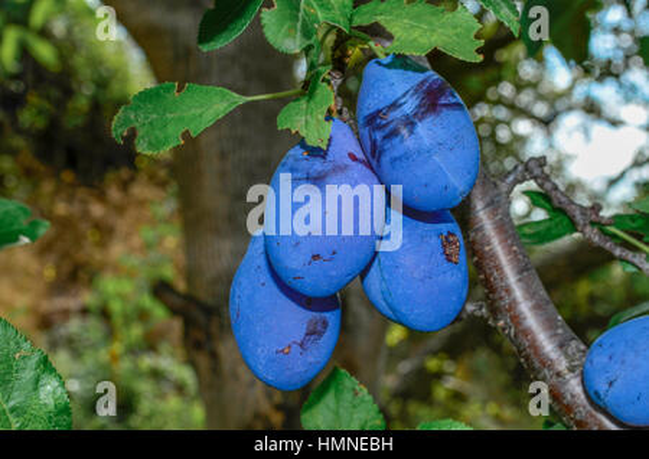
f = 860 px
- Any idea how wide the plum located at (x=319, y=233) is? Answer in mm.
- about 33 mm
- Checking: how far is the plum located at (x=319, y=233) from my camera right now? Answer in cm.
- about 24.3 cm
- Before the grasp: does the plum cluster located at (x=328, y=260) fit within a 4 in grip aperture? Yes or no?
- yes
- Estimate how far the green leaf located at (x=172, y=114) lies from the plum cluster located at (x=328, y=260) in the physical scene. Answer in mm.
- about 64 mm
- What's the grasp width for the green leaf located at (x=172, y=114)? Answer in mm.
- about 19 mm
